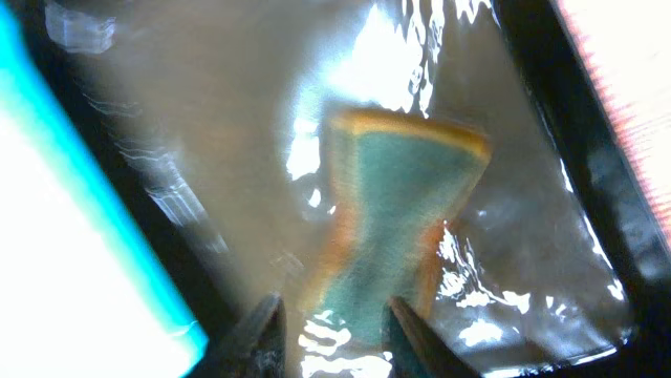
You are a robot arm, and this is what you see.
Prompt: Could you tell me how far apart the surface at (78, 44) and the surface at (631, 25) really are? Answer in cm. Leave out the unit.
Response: 24.4

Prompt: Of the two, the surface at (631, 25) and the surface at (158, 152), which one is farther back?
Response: surface at (158, 152)

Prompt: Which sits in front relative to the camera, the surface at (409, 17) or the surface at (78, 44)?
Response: surface at (409, 17)

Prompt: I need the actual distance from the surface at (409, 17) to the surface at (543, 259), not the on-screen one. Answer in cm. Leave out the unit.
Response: 11.7

